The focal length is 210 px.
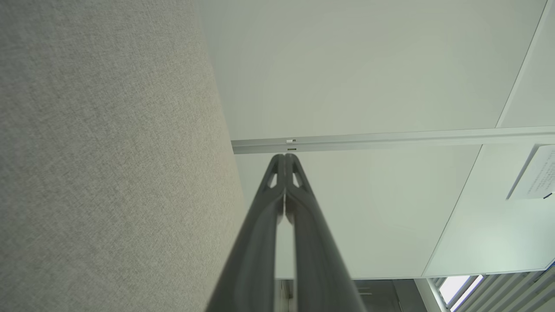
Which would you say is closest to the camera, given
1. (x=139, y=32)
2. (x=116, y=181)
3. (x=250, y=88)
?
(x=116, y=181)

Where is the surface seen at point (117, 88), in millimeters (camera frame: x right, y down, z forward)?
(-130, -49, 169)

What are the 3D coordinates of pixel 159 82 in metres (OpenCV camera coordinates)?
(-0.125, -0.070, 0.223)

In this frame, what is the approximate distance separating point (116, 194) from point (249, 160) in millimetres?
723

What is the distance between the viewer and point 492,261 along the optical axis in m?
1.17

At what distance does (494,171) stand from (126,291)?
1263mm

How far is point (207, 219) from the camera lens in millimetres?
314

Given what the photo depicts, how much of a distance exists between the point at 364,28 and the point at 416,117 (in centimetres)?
36.8

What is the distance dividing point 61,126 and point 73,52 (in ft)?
0.17

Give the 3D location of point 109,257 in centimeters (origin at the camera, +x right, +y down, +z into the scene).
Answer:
(-12.9, 8.4, 15.6)

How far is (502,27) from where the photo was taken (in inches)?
22.92

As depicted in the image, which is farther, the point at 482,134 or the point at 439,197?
the point at 439,197

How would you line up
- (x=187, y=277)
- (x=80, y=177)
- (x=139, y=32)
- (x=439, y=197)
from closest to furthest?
(x=80, y=177), (x=139, y=32), (x=187, y=277), (x=439, y=197)

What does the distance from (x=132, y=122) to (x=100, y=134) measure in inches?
1.28

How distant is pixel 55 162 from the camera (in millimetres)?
124

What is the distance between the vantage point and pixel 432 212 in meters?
1.00

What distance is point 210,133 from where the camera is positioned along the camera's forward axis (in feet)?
1.13

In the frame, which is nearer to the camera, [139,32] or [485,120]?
[139,32]

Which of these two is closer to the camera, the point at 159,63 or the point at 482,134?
the point at 159,63

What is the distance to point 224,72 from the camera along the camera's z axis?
698mm

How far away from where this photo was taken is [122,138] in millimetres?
172

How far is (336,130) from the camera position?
794 millimetres

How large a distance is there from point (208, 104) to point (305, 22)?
444 millimetres
